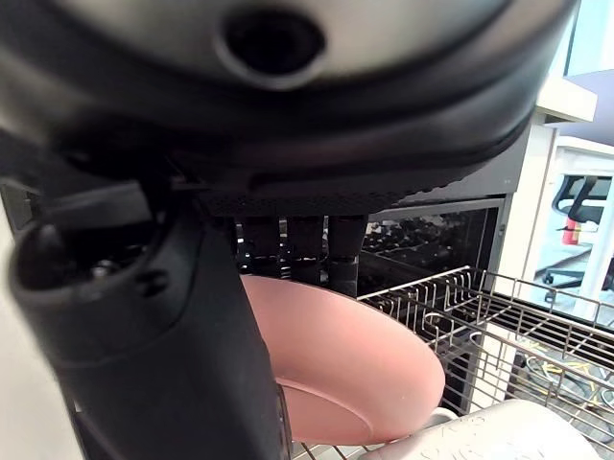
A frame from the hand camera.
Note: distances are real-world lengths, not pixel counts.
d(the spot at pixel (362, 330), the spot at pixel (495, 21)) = 4 in.
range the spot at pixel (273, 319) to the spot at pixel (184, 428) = 2 in.
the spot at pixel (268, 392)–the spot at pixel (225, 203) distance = 2 in.
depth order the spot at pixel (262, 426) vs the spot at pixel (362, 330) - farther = The spot at pixel (362, 330).
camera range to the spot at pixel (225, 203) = 3 in.
